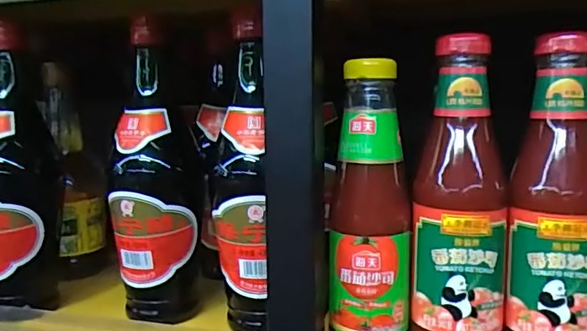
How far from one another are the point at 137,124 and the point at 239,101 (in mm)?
79

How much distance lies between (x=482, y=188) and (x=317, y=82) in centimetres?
12.0

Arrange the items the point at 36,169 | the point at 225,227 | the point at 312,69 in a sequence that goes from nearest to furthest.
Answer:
the point at 312,69 → the point at 225,227 → the point at 36,169

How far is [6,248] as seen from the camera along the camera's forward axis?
1.291 feet

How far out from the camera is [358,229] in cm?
33.5

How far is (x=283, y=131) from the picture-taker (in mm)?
304

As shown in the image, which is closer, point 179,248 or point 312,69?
point 312,69

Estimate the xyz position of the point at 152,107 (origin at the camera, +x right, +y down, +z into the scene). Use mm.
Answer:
(-106, -43, 398)

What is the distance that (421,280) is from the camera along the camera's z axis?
34.1 cm

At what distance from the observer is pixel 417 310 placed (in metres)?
0.34

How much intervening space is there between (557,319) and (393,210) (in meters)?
0.11

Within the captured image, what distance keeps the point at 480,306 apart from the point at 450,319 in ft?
0.06

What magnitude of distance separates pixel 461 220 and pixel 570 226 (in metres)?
0.06

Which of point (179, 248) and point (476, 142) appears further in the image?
point (179, 248)

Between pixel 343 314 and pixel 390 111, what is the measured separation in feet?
0.43

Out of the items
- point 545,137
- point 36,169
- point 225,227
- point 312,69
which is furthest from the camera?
point 36,169

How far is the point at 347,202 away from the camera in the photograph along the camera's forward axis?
33.9 centimetres

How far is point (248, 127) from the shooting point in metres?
0.36

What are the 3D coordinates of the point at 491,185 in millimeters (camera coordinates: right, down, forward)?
(121, 12, 329)

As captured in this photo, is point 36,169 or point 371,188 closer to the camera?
point 371,188

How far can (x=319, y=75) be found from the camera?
0.31m

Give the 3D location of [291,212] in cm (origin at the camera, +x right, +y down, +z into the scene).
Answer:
(-0.1, 2.8, 31.1)

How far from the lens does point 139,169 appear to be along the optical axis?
0.39 meters
